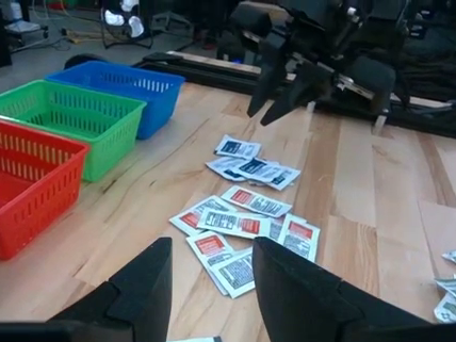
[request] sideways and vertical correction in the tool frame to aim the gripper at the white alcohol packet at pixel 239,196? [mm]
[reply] Right 45mm; down 66mm.
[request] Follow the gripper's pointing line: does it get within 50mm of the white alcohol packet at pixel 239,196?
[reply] Nope.
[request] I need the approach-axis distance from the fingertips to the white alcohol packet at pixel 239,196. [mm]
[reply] Around 232mm.
